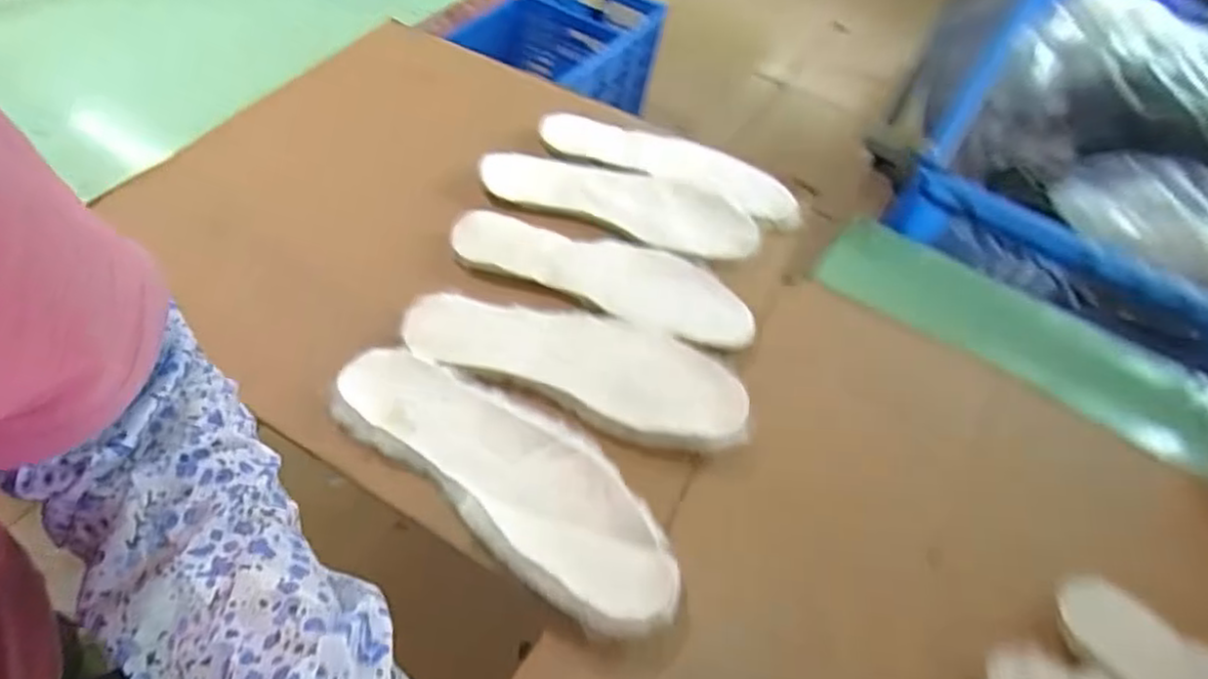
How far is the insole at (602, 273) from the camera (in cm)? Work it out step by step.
Opposite edges: (455, 222), (756, 323)
Physical span ≈ 29.3 cm
Span in the image = sqrt((756 - 455)^2 + (323 - 222)^2) = 317 px
Focal length ≈ 720 px
Depth = focal length * physical span / span in the image = 720 * 29.3 / 317 = 66.5 cm
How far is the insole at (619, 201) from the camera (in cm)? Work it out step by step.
Opposite edges: (479, 161), (759, 243)
Physical span ≈ 29.7 cm
Span in the image = sqrt((759 - 479)^2 + (243 - 161)^2) = 292 px
Depth = focal length * physical span / span in the image = 720 * 29.7 / 292 = 73.2 cm
